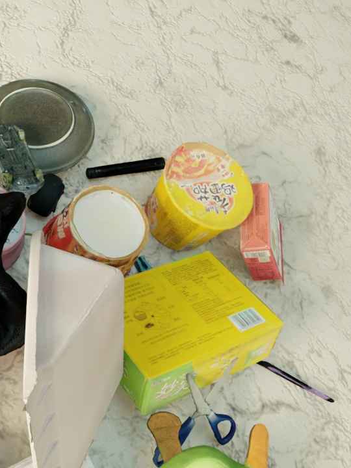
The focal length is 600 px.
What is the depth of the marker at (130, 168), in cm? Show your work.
Edges: (85, 174), (165, 162)
True span across the view ≈ 12.4 cm
Span in pixels = √((165 - 85)² + (174 - 162)²) = 81 px
Distance from the camera = focal length × true span / span in pixels = 600 × 12.4 / 81 = 91.9 cm
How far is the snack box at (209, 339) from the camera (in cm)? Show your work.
Edges: (120, 384), (273, 312)
True span across the view ≈ 21.6 cm
Span in pixels = √((273 - 120)² + (384 - 312)²) = 169 px
Distance from the camera = focal length × true span / span in pixels = 600 × 21.6 / 169 = 76.7 cm
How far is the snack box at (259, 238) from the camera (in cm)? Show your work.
Edges: (259, 182), (262, 280)
True span across the view ≈ 14.8 cm
Span in pixels = √((262 - 259)² + (280 - 182)²) = 98 px
Distance from the camera = focal length × true span / span in pixels = 600 × 14.8 / 98 = 90.6 cm
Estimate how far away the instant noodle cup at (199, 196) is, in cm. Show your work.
Edges: (145, 204), (253, 204)
True span across the view ≈ 15.7 cm
Span in pixels = 253 - 145 = 108 px
Distance from the camera = focal length × true span / span in pixels = 600 × 15.7 / 108 = 87.2 cm
